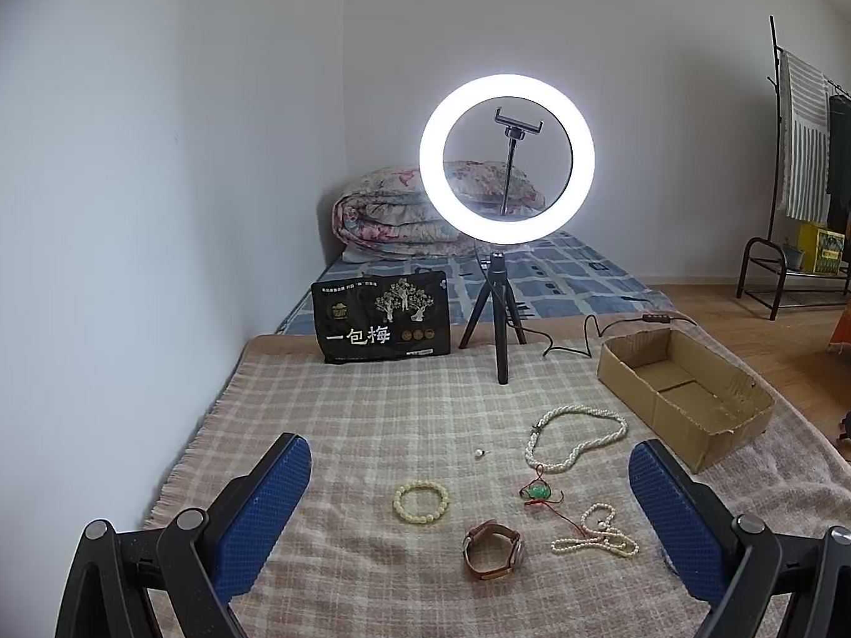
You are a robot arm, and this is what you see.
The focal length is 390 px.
Out of the black printed bag located at (365, 317) and the plaid blanket located at (365, 608), closest to the camera is the plaid blanket.
The breadth of the black printed bag located at (365, 317) is about 143 mm.
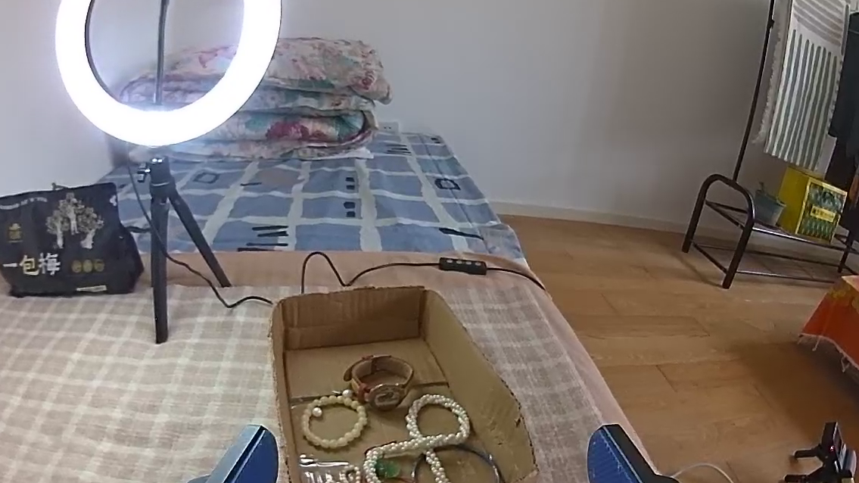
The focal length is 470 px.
Out of the clothes rack located at (742, 219) and the jewelry located at (343, 397), closest to the camera is the jewelry.
The breadth of the watch located at (393, 387) is about 60 mm.
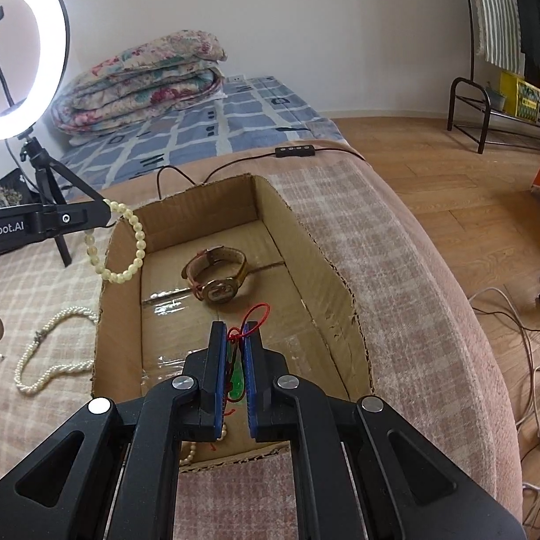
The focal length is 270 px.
Out of the tripod located at (42, 161) and the wristwatch located at (221, 289), closest to the camera is the wristwatch.
The breadth of the wristwatch located at (221, 289) is about 62 mm.
